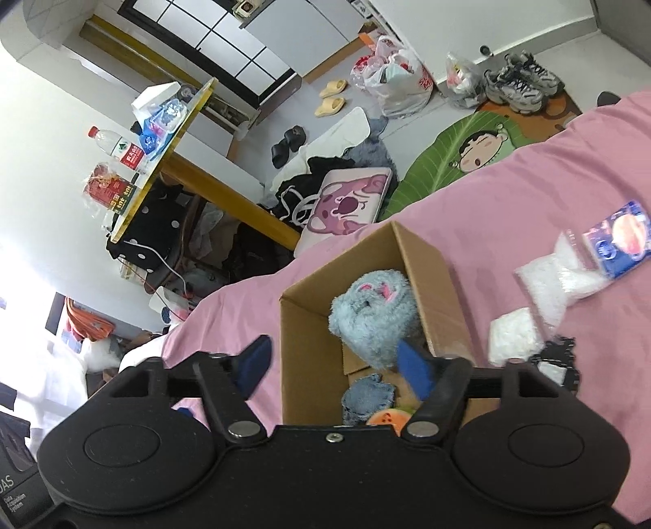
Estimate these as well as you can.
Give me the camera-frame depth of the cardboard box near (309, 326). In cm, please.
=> approx. 32cm
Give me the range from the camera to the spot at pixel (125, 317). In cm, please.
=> approx. 132cm
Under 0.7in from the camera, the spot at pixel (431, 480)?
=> no
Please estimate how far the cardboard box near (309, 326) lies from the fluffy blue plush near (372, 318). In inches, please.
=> approx. 4in
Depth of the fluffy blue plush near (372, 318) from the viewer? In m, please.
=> approx. 0.25m
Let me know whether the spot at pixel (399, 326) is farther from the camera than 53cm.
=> no
